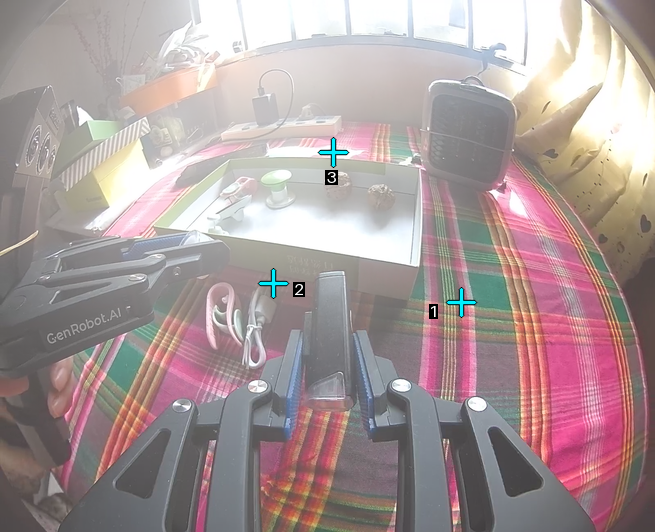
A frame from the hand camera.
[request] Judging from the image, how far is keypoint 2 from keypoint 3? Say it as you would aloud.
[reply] Twenty-six centimetres
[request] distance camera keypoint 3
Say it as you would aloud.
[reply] Thirty-six centimetres
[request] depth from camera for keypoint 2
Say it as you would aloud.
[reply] Nineteen centimetres
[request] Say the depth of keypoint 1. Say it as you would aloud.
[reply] Seventeen centimetres
